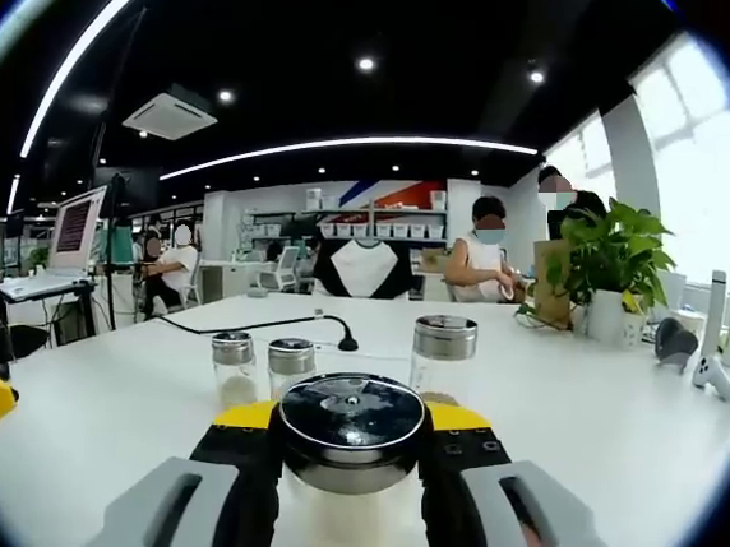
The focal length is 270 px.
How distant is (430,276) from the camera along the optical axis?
2719mm

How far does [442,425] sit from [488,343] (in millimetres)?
513

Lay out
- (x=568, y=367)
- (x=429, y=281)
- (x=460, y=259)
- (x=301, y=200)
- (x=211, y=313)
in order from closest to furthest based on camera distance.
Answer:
1. (x=568, y=367)
2. (x=211, y=313)
3. (x=460, y=259)
4. (x=429, y=281)
5. (x=301, y=200)

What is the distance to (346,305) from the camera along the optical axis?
0.938 meters

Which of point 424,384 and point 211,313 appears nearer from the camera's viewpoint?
point 424,384

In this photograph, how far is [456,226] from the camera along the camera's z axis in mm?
4711

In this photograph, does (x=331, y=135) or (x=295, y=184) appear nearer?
(x=331, y=135)

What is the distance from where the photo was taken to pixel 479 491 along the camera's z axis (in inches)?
1.68

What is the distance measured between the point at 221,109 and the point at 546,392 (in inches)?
148.20

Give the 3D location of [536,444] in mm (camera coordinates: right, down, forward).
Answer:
(175, 167, 187)

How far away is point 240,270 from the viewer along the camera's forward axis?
3196mm

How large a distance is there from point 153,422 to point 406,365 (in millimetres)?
371

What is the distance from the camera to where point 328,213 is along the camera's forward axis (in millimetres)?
5193

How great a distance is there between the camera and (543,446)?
0.592 ft

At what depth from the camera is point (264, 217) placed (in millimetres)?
5348

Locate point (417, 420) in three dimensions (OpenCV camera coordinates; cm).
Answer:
(1.9, 5.0, 8.1)

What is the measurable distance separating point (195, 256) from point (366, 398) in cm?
267.4

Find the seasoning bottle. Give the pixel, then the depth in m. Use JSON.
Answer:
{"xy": [350, 488], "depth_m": 0.069}
